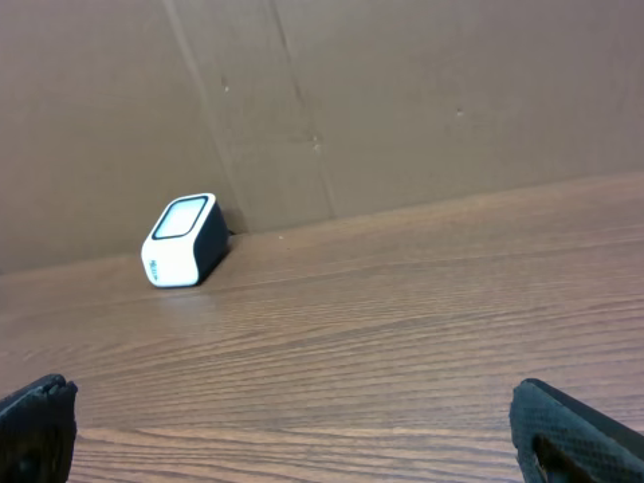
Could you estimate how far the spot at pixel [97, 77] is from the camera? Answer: 24.9 inches
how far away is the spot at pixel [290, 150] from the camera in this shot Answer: 24.5 inches
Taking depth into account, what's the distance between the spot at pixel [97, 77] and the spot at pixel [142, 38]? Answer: 4.2 inches
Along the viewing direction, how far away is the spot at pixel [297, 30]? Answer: 21.3 inches
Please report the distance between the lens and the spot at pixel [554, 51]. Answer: 19.6 inches
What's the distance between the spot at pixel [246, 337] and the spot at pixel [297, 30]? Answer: 14.9 inches
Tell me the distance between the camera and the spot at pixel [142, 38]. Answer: 23.1 inches
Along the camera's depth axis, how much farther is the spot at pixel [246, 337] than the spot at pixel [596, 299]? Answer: 3.2 inches
